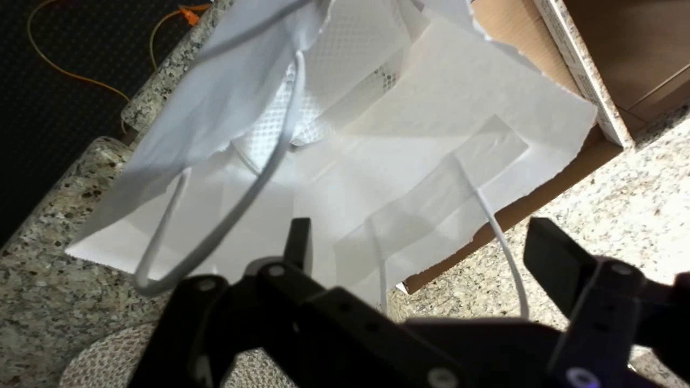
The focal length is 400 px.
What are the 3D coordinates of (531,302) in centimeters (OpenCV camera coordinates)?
(37.2, 21.8, 80.3)

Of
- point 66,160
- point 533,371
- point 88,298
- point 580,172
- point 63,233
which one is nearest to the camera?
point 533,371

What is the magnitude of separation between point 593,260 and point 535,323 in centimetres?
4.8

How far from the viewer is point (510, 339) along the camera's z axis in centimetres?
9.1

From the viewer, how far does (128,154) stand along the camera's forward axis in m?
0.404

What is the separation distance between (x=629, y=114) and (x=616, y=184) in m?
0.119

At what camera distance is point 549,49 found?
1.676ft

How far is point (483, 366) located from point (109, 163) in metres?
0.416

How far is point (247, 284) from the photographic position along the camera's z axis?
116mm

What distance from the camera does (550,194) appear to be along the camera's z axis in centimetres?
62.9

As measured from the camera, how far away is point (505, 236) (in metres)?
0.694

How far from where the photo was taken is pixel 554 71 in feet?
1.732

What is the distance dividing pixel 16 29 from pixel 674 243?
1796 millimetres

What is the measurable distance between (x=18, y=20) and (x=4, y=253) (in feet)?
3.694

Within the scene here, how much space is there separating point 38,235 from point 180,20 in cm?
100.8

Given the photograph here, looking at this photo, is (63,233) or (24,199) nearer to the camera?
(63,233)

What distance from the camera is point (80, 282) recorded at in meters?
0.482

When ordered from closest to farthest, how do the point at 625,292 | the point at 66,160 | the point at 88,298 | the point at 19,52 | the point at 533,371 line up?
the point at 533,371 < the point at 625,292 < the point at 88,298 < the point at 19,52 < the point at 66,160

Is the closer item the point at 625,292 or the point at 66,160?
the point at 625,292

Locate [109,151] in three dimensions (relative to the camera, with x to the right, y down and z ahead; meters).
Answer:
(-0.236, -0.043, 0.392)

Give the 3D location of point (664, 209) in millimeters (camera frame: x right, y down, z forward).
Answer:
(575, 27, 719)

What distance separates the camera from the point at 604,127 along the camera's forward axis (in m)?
0.587

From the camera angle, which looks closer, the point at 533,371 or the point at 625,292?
the point at 533,371
